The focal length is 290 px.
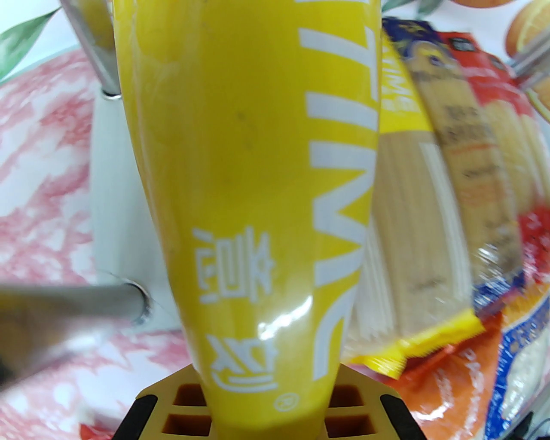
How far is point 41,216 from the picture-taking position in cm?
21.4

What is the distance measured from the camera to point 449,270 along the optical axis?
155 millimetres

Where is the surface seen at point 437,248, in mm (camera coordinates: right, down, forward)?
(106, 17, 156)

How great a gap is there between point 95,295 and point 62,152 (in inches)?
8.17

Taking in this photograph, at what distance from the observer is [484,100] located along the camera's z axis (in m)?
0.193

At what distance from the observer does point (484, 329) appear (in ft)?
0.738

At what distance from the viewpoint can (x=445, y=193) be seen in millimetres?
164

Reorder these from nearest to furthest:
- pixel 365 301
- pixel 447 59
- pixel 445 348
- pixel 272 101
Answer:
pixel 272 101 < pixel 365 301 < pixel 447 59 < pixel 445 348

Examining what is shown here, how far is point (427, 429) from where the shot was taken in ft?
0.602

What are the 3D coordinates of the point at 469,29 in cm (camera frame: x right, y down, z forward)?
(37.0, -35.2, 32.1)

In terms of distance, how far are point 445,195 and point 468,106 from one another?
0.310 feet

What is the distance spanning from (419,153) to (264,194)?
166 millimetres

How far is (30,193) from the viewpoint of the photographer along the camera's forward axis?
8.45 inches

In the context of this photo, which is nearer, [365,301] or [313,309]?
[313,309]

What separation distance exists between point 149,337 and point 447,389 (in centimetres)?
27.4

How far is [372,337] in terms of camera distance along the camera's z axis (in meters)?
0.134

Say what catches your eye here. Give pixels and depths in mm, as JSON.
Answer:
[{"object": "long yellow plastic spaghetti pack", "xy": [240, 172], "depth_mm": 39}, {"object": "chrome leg", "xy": [103, 56], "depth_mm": 137}]

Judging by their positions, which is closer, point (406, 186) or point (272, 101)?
point (272, 101)
